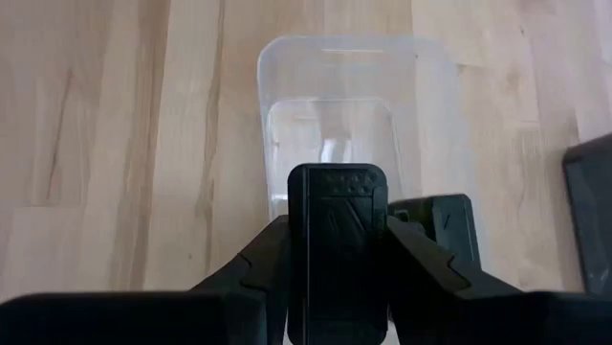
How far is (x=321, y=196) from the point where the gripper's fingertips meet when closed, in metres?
0.021

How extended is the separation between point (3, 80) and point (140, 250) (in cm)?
17.0

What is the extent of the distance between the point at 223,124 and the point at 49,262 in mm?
163

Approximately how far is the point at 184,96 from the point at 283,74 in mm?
89

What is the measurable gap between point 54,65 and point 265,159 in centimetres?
18.5

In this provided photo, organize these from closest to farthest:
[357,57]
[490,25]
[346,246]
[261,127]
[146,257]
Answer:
[346,246], [146,257], [261,127], [357,57], [490,25]

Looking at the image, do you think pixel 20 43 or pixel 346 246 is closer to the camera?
pixel 346 246

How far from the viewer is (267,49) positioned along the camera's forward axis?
11.14 inches

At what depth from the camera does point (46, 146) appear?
0.775 ft

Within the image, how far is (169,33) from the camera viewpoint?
0.269 m

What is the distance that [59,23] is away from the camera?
253 mm

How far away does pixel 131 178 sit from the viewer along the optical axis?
0.243m

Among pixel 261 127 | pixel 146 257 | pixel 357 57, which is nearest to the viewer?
pixel 146 257

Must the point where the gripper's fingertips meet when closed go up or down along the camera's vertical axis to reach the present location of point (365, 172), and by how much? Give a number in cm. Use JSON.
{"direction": "up", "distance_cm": 1.9}

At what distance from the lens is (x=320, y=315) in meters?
0.090

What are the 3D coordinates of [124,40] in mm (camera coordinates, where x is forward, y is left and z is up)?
(261, 156, 113)

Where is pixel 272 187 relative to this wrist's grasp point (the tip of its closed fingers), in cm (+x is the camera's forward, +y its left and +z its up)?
(15.3, 4.1, 0.7)

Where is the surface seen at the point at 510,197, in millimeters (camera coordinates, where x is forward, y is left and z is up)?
(303, -200, -24)

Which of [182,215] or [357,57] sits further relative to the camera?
[357,57]

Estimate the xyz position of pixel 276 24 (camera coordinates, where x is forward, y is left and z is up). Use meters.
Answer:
(0.289, 0.029, 0.140)

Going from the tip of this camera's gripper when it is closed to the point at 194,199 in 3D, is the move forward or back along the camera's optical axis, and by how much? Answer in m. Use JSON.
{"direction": "forward", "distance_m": 0.140}

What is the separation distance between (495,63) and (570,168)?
0.131 metres

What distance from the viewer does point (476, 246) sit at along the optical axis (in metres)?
0.193

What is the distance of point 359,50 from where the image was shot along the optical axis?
0.300 metres

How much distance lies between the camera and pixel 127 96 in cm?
25.4

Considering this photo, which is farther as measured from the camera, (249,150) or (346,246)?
(249,150)
